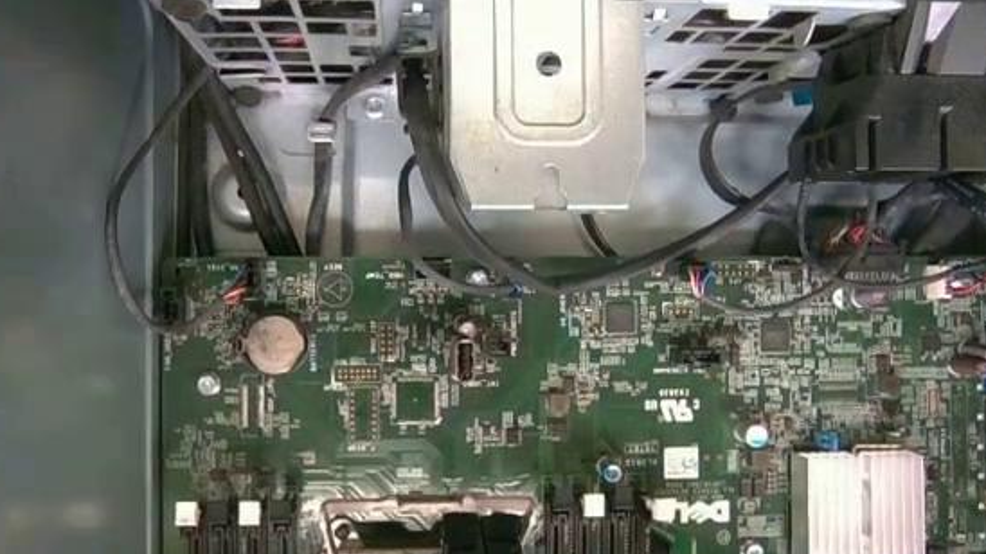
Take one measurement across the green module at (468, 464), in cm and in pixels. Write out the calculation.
Real size ≈ 30.1 cm
Edge pixels: (162, 452), (984, 485)
Apparent size = √((984 - 162)² + (485 - 452)²) = 823 px
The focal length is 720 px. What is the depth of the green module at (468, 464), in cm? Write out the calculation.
Depth = focal length × real size / apparent size = 720 × 30.1 / 823 = 26.3 cm
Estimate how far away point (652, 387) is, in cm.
25.8
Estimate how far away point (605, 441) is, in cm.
25.6
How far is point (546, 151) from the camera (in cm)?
17.4
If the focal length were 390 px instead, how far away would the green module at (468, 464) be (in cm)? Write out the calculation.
Depth = focal length × real size / apparent size = 390 × 30.1 / 823 = 14.3 cm
